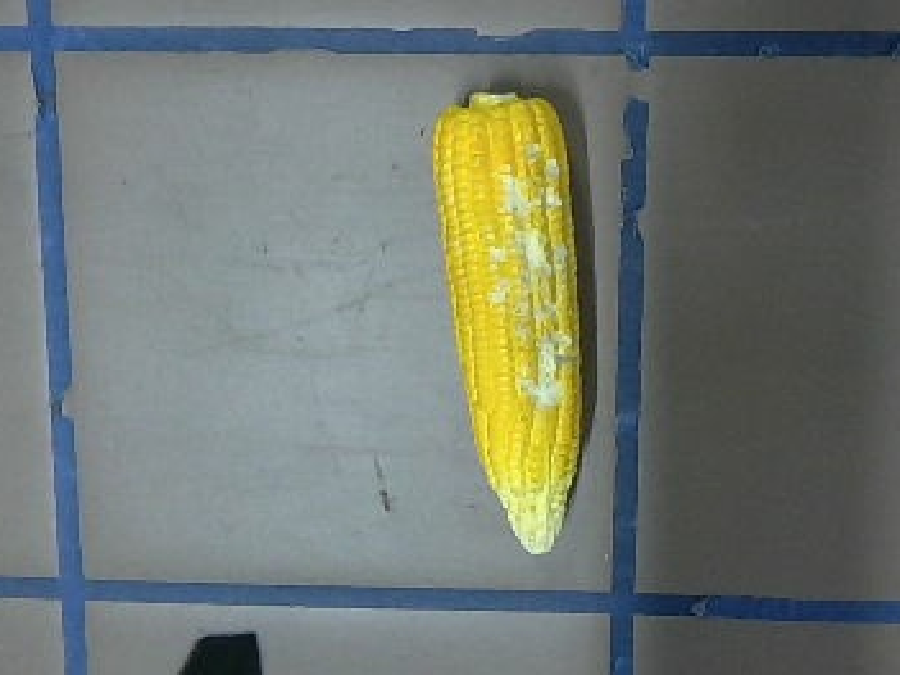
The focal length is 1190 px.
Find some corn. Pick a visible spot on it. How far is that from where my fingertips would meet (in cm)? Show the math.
Where the fingertips would meet: pixel (614, 656), depth ~ 16.0 cm
Corn: pixel (501, 150), depth ~ 44.9 cm
Ahead = object depth - fingertip depth = 44.9 - 16.0 = 28.9 cm
Right of the fingertips ~ -2.1 cm
Down from the fingertips ~ -8.6 cm
Total distance = sqrt(ahead**2 + right**2 + down**2) = sqrt(28.9**2 + (-2.1)**2 + (-8.6)**2) = 30.2 cm
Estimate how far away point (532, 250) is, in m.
0.45
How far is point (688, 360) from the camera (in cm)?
49.4
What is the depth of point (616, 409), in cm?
50.0
